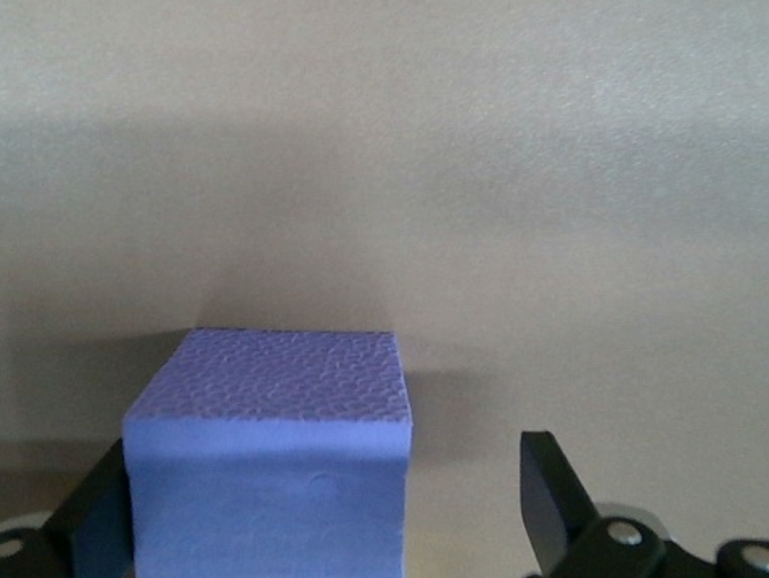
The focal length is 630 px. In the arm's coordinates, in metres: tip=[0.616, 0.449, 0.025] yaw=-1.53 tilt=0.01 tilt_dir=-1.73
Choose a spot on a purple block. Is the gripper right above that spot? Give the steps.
Purple block: pixel (269, 437)
Going straight down, the gripper lands at: (337, 445)
Offset right in the picture ≈ -0.011 m
Offset up in the picture ≈ 0.020 m
Picture right, in the arm's axes = (cos(yaw), sin(yaw)) = (cos(-1.53), sin(-1.53)) = (0.041, -0.999)
Picture up, in the arm's axes = (-sin(yaw), cos(yaw)) = (0.999, 0.041)
Move = offset right * picture right + offset up * picture up = -0.011 * (0.041, -0.999) + 0.020 * (0.999, 0.041) = (0.020, 0.012) m
Target = tip + move = (0.616, 0.449) + (0.020, 0.012) = (0.636, 0.461) m
Length of the move = sqrt(0.020^2 + 0.012^2) = 0.023 m
Lined up (within 0.02 m)? 0.023 >= 0.02, so no
